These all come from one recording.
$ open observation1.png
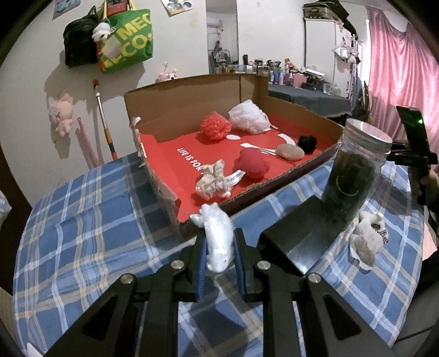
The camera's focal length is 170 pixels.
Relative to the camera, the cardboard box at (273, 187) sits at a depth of 20.3 cm.
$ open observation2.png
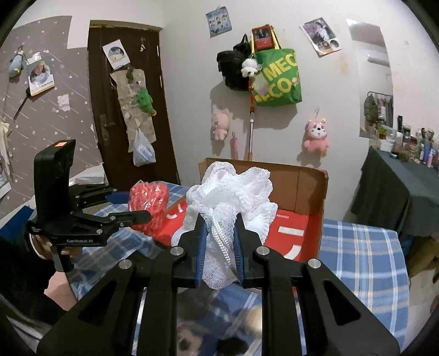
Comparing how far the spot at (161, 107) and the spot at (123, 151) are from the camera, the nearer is the spot at (123, 151).
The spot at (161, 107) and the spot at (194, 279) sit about 179.8 cm from each other.
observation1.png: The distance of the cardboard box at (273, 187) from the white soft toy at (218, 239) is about 12.6 cm.
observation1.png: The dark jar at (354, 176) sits 12.8 cm from the camera.
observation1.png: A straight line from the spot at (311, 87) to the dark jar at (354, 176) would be 154.5 cm long.
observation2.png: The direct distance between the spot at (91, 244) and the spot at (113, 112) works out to 140.0 cm.
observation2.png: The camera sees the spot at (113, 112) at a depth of 115.3 cm.
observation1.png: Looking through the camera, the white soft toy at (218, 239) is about 10.3 cm away.
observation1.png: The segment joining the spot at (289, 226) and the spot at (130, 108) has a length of 33.8 cm.
